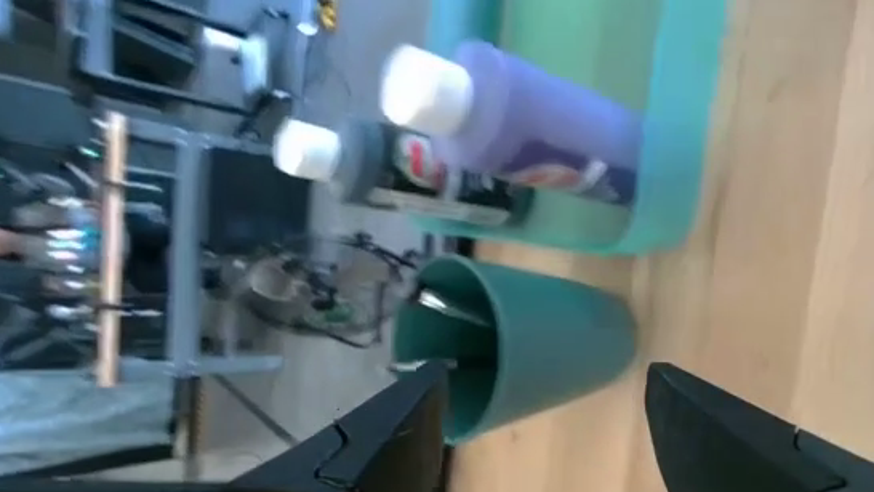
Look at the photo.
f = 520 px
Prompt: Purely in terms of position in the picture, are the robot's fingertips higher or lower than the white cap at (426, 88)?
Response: In the picture, the robot's fingertips appear lower than the white cap at (426, 88).

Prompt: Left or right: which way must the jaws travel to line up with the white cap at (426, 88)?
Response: Left, no doubt.

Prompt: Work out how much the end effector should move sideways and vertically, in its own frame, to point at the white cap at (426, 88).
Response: Go 36 millimeters left and 61 millimeters up.

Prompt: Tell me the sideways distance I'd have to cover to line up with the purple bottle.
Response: Best guess: 1 millimeter to the left.

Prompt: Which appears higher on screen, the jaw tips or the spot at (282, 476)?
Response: In the picture, the jaw tips appear higher than the spot at (282, 476).

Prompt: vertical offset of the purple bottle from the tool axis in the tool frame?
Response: A correction of 47 millimeters up.

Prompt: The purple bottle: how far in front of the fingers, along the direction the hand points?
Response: 112 millimeters forward.

